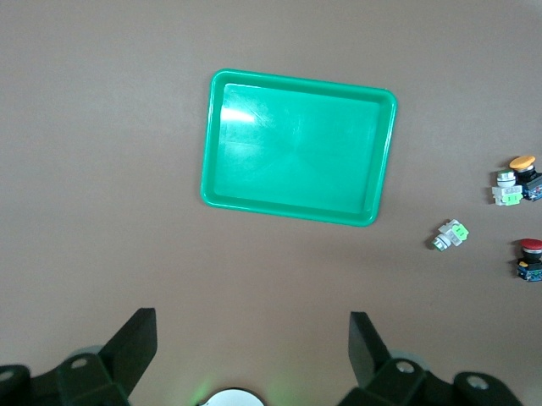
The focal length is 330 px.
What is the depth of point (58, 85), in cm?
61.7
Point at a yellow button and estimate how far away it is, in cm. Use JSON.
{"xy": [522, 162], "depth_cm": 59.6}
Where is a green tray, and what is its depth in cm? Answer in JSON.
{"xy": [298, 147], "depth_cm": 62.5}
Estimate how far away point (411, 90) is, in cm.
60.1
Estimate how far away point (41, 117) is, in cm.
62.8
